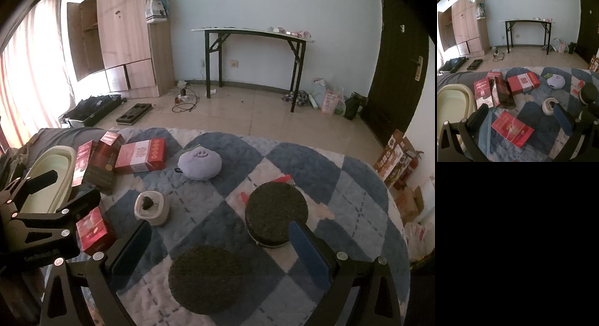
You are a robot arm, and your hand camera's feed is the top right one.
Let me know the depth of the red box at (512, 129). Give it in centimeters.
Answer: 13.0 cm.
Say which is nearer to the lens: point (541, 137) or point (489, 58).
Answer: Point (541, 137).
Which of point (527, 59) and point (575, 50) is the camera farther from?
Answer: Point (575, 50).
